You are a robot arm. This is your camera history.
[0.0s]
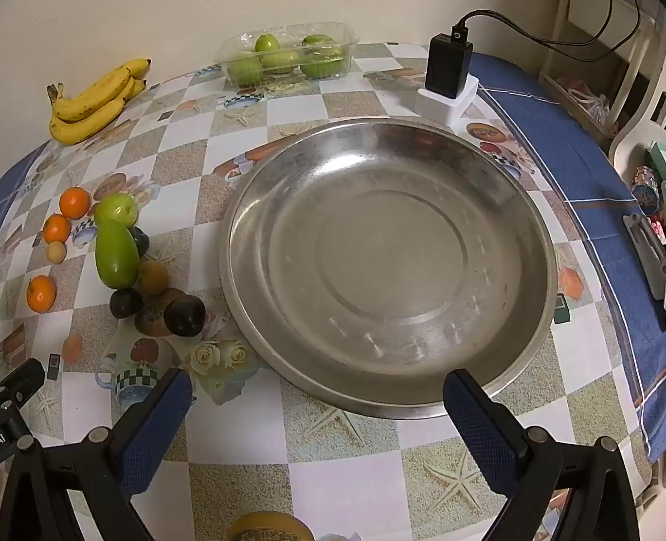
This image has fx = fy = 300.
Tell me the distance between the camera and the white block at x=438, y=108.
11.0 in
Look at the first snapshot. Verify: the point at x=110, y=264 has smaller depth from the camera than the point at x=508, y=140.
yes
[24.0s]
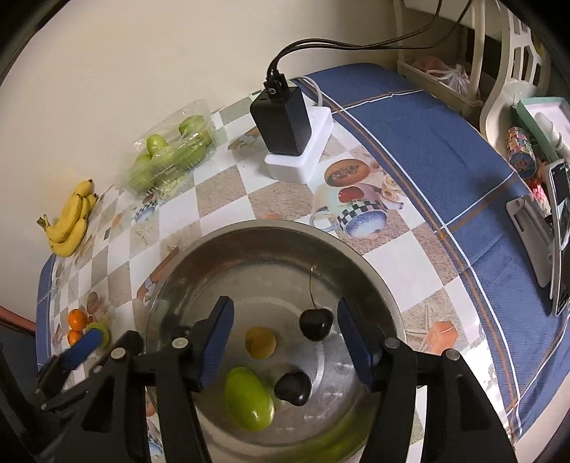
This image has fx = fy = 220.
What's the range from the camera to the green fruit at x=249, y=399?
5.2 in
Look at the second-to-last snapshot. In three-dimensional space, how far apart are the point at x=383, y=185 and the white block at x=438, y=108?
5.3 in
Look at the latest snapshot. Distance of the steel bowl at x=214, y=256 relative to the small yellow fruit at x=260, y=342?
3.7 in
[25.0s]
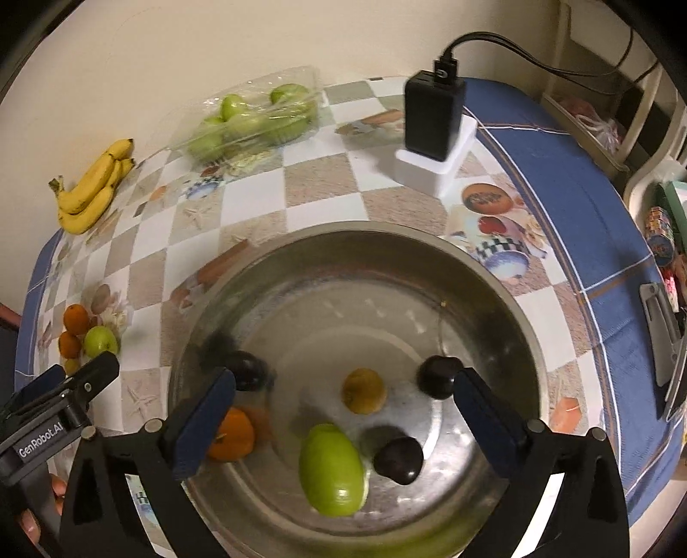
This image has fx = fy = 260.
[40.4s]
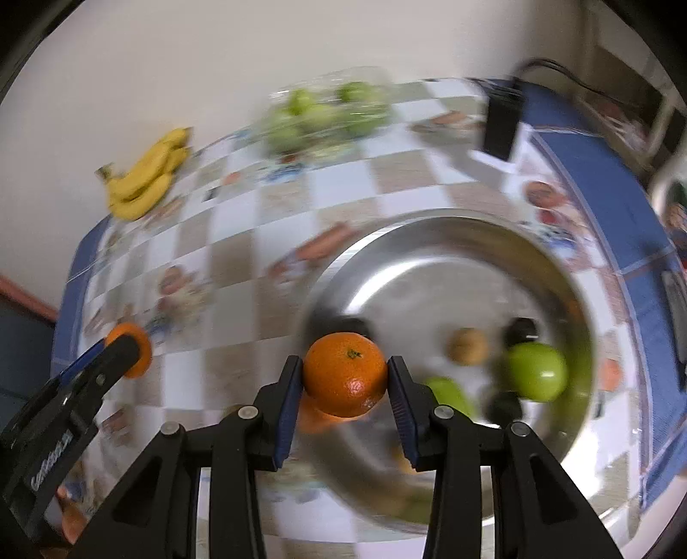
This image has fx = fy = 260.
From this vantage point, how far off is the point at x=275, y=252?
9.9 in
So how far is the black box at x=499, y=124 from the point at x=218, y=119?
17.2 in
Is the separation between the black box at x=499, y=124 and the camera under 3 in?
no
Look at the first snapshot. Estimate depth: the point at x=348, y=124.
9.3 in
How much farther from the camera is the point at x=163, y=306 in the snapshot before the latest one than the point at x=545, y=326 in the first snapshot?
2.1 in
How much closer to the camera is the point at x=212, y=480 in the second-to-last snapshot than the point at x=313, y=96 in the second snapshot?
7.1 in
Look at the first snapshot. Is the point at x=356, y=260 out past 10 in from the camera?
no
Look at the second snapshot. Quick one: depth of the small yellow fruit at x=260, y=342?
6.2 in
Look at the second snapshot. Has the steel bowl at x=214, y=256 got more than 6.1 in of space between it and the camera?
yes
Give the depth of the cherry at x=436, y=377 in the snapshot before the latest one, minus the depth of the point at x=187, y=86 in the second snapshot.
-6.6 in
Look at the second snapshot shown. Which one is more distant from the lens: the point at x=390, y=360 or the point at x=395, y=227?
the point at x=395, y=227
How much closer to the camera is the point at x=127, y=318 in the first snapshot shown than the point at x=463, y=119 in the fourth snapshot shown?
2.8 in
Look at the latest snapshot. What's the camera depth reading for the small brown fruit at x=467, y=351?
6.3 in
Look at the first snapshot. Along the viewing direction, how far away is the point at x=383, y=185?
9.6 in
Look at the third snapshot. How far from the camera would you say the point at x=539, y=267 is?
6.7 in
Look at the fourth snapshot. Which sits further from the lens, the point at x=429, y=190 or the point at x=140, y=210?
the point at x=140, y=210
